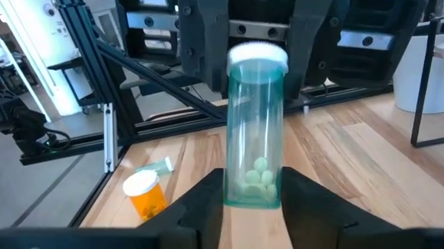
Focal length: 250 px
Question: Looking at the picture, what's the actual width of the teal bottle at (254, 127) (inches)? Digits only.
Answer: 1

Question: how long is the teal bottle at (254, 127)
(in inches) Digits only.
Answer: 3

